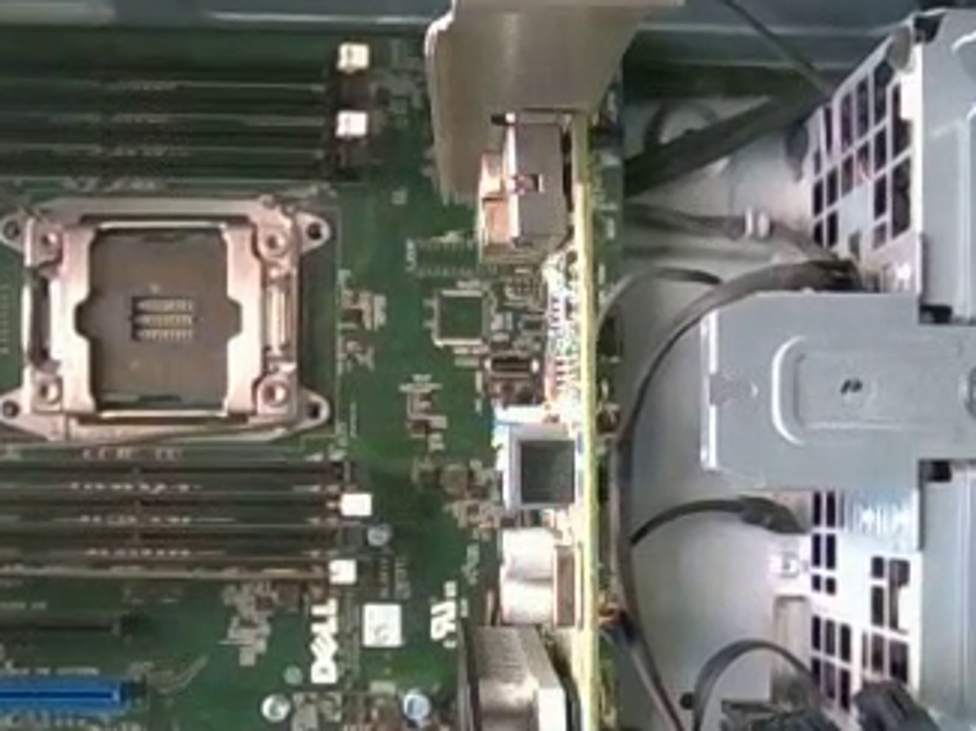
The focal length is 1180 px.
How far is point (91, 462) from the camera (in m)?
0.362
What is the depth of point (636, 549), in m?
0.381
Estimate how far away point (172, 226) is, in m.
0.365
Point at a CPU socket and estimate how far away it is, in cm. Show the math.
Position in the image: (163, 304)
Edge pixels: (22, 320), (300, 320)
Apparent size = 300 - 22 = 278 px
Actual size ≈ 8.5 cm
Distance from the camera = focal length × actual size / apparent size = 1180 × 8.5 / 278 = 36.1 cm
